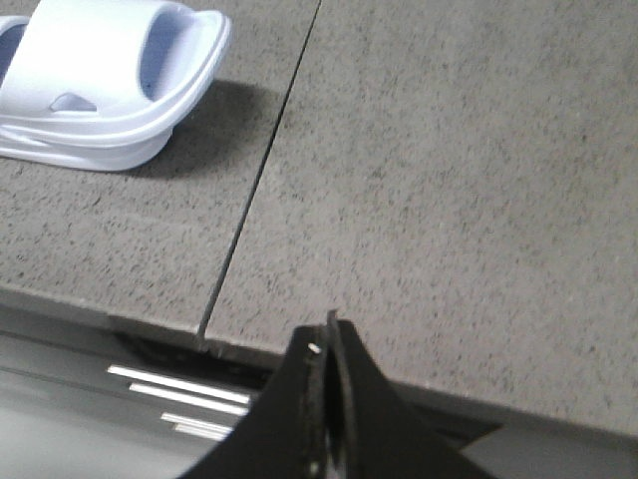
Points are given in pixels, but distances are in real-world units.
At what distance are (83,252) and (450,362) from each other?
24.2 centimetres

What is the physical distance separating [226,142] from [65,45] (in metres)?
0.122

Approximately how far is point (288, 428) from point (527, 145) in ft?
1.189

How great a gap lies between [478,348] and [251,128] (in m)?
0.228

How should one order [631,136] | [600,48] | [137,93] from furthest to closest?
[600,48] → [631,136] → [137,93]

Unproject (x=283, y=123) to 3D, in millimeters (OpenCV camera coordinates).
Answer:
(-26, -82, 387)

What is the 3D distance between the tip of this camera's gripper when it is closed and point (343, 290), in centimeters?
19.7

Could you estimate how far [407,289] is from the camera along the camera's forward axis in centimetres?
31.4

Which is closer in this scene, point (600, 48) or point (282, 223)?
point (282, 223)

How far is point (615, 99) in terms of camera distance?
40.9 centimetres

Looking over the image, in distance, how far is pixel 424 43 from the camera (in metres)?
0.441

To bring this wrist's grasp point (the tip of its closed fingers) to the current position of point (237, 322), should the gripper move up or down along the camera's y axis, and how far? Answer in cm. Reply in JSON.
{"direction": "down", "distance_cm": 2.6}

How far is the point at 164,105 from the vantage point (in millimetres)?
299

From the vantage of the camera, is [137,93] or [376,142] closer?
[137,93]

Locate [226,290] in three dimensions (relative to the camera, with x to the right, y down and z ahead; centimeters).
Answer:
(-5.7, 4.0, 31.1)

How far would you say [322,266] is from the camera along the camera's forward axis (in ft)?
1.055

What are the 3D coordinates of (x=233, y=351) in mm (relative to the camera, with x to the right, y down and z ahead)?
(-51, 76, 304)

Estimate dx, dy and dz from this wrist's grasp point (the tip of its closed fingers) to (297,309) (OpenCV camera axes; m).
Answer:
(-0.014, 0.019, 0.189)

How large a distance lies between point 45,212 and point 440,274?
27.0cm

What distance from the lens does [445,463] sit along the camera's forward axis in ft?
0.207

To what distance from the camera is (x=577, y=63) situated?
43.2 centimetres

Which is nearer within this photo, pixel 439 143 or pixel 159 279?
pixel 159 279

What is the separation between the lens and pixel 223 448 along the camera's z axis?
0.225 feet

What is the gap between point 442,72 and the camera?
42.2cm

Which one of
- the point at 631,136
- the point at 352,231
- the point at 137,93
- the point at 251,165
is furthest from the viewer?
the point at 631,136

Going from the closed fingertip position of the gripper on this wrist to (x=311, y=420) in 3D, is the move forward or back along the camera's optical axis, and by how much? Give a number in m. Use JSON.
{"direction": "back", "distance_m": 0.040}

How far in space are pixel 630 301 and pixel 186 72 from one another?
1.029ft
